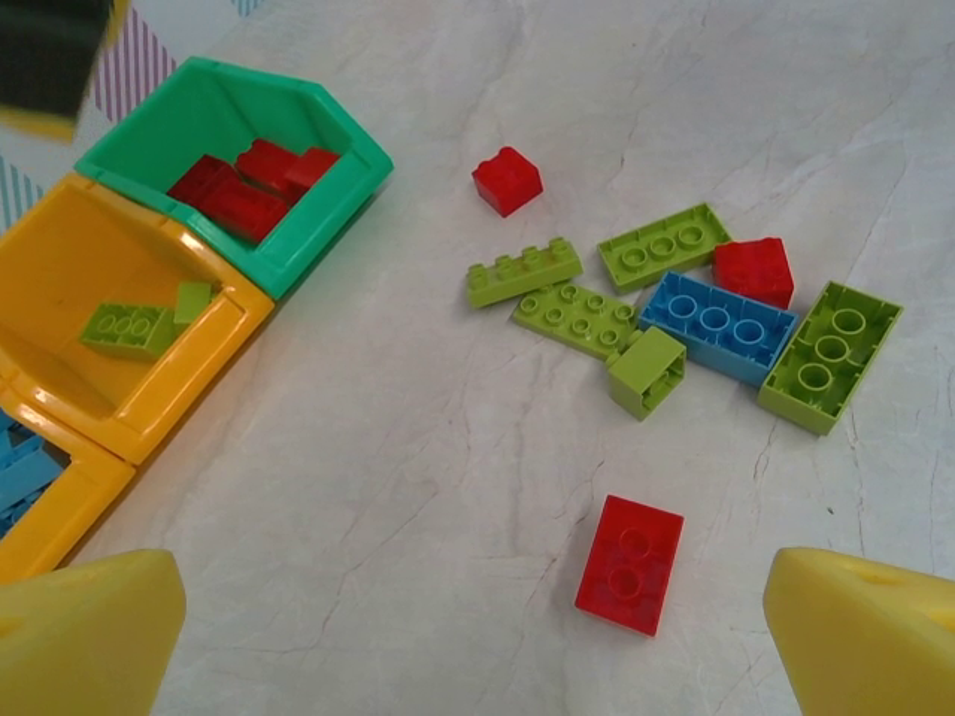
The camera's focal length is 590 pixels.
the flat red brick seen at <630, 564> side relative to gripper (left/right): right
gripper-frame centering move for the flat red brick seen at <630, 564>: 0.064 metres to the right, 0.103 metres down
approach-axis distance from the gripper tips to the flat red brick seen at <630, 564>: 0.105 metres
